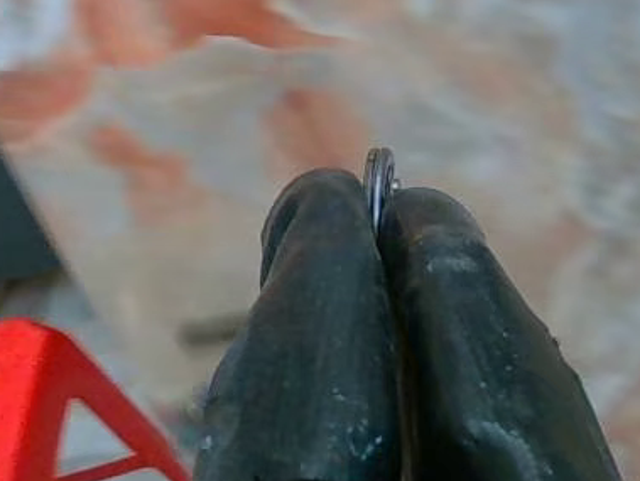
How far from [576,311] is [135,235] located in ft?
0.669

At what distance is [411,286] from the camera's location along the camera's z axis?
0.070 meters

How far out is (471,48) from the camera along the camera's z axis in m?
0.243

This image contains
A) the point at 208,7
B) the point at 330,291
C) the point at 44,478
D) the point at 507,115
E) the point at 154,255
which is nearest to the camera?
the point at 330,291

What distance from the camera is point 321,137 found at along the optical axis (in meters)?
0.262

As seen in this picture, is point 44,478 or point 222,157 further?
point 44,478

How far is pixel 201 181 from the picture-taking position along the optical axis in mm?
271

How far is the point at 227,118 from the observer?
0.255m

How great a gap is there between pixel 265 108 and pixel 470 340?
20.4 centimetres

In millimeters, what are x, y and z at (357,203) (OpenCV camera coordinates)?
(4, -5, 83)

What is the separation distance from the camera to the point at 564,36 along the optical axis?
242mm

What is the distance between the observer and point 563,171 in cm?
27.5

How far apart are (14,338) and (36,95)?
1.682 feet

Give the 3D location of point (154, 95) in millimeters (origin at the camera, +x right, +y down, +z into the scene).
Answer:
(-62, -54, 249)

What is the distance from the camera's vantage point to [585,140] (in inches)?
10.53

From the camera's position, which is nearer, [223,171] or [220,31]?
[220,31]

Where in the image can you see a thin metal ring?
(382, 172)

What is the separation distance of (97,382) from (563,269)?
0.593 meters
